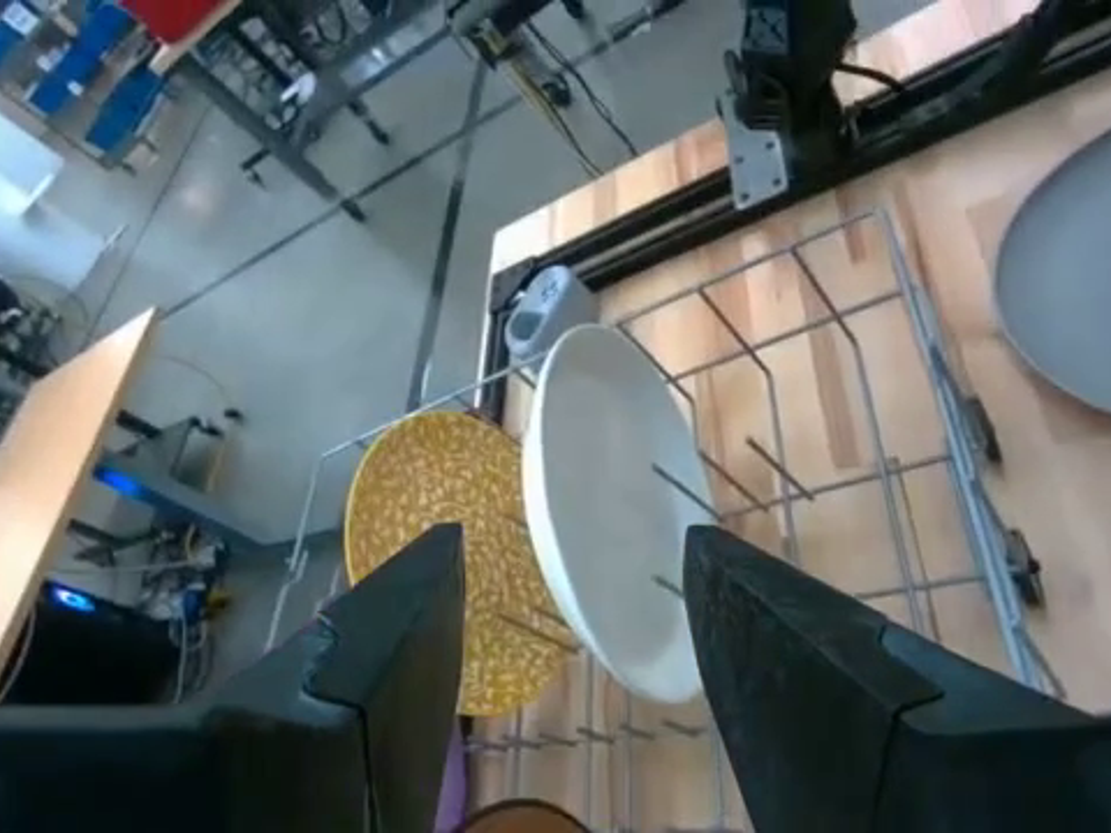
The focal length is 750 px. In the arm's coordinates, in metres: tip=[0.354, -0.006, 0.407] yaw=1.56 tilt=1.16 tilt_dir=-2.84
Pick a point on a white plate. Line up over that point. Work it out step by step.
White plate: pixel (607, 533)
Spot straight below the gripper: below the image
Offset right in the image ≈ -0.122 m
Offset up in the image ≈ 0.179 m
Image right, in the arm's axes = (cos(yaw), sin(yaw)) = (cos(1.56), sin(1.56)) = (0.011, 1.000)
Image up, in the arm's axes = (-sin(yaw), cos(yaw)) = (-1.000, 0.011)
Move = offset right * image right + offset up * image up = -0.122 * (0.011, 1.000) + 0.179 * (-1.000, 0.011) = (-0.180, -0.120) m
Target = tip + move = (0.354, -0.006) + (-0.180, -0.120) = (0.174, -0.126) m
Distance to move = sqrt((-0.180)^2 + (-0.120)^2) = 0.216 m
Already lined up (within 0.02 m)? 0.216 >= 0.02, so no
